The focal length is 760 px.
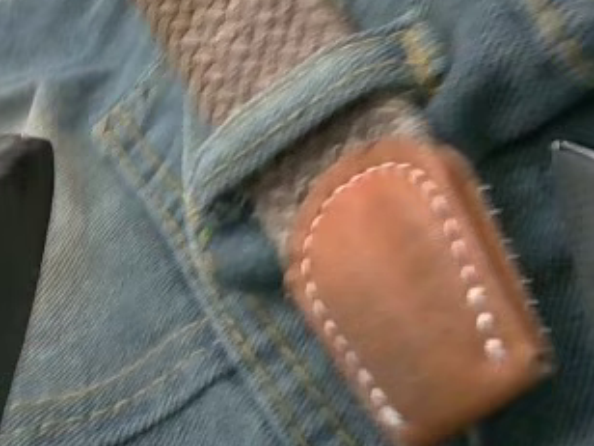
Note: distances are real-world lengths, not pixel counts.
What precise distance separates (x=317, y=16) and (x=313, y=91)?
0.017m

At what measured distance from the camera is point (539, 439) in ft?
0.330

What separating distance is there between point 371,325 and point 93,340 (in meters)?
0.068

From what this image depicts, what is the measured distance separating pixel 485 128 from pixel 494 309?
3.0 centimetres

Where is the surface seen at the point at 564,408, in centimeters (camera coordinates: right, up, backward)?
(3.3, -2.3, -9.9)

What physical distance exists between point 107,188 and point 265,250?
56 millimetres

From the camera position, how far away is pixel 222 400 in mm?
129

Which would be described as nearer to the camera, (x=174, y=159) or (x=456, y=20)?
(x=456, y=20)

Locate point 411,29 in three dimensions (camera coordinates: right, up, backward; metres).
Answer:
(0.018, 0.030, -0.117)

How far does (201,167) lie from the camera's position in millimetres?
126

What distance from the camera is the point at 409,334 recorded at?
0.325 ft

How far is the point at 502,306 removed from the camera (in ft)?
0.307

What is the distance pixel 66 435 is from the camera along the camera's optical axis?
0.139 metres

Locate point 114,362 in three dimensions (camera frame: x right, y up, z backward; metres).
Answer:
(-0.034, -0.026, -0.143)

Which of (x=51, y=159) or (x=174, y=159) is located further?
(x=174, y=159)

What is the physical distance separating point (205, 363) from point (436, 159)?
0.185 ft

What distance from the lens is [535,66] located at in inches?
4.15

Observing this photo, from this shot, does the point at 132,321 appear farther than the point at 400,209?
Yes

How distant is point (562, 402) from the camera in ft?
0.327

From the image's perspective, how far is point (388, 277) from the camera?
10.1 centimetres

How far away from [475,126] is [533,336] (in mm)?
33
